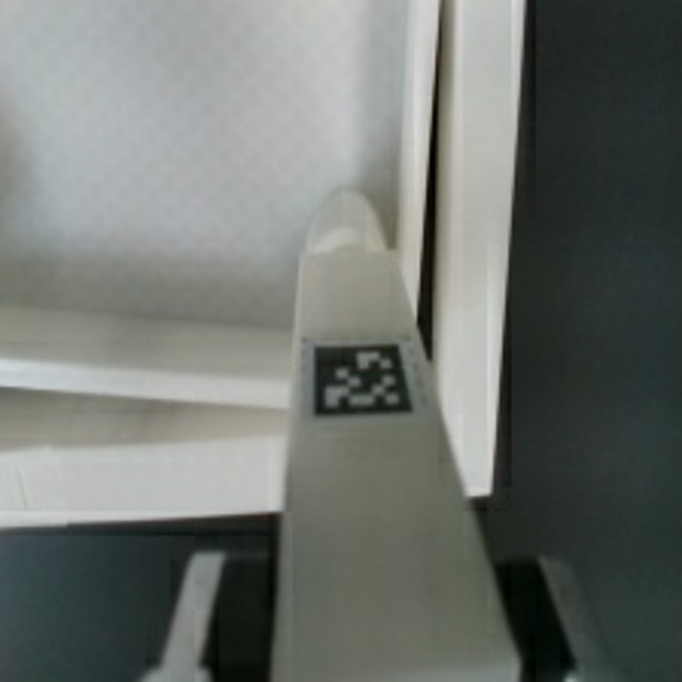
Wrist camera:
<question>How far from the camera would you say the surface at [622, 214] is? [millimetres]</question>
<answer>Maybe 197mm.</answer>
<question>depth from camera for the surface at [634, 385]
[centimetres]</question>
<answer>Maybe 22cm.</answer>
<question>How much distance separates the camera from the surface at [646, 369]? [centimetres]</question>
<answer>The camera is 22cm from the surface at [646, 369].</answer>
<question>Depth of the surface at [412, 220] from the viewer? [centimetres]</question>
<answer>Roughly 17cm from the viewpoint.</answer>
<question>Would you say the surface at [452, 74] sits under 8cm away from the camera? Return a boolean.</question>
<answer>False</answer>
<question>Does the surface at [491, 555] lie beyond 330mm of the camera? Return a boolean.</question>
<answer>False</answer>
